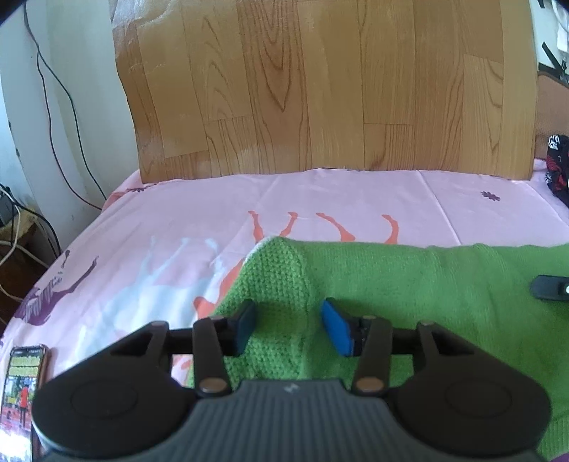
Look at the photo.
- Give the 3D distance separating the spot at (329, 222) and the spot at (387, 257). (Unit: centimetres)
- Around 13.1 centimetres, point to point.
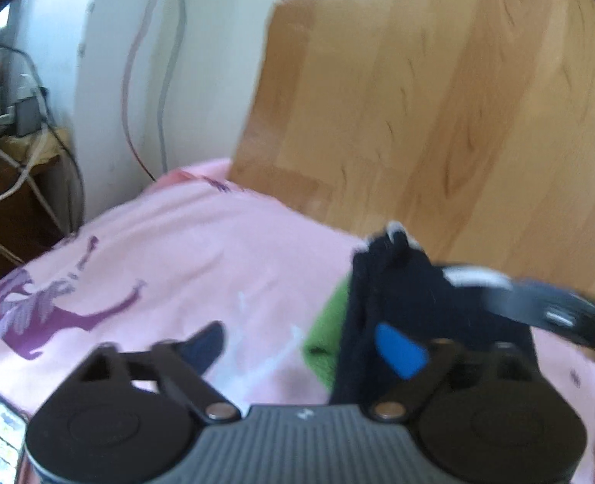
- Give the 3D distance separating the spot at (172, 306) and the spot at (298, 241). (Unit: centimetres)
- Around 15.6 centimetres, point to point.
